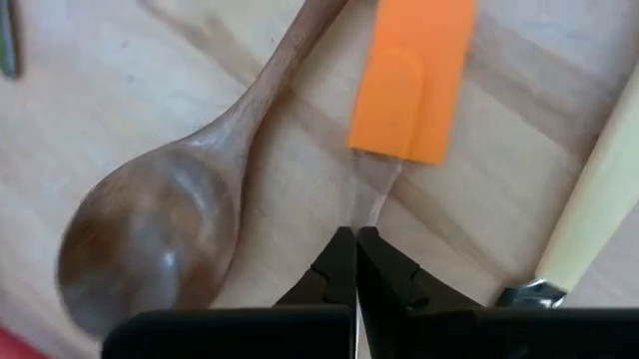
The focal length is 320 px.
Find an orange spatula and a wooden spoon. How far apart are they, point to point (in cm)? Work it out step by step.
Orange spatula: pixel (411, 74), depth ~ 9.7 cm
Wooden spoon: pixel (171, 219), depth ~ 10.1 cm
Offset across the image ~ 8.7 cm
Depth offset = 10.1 - 9.7 = 0.4 cm
Distance = sqrt(offset across the image**2 + depth offset**2) = sqrt(8.7**2 + 0.4**2) = 8.7 cm
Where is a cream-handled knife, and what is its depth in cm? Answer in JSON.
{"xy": [589, 215], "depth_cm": 9.3}
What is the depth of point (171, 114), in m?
0.117
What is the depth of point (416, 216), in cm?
10.7
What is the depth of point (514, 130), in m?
0.101
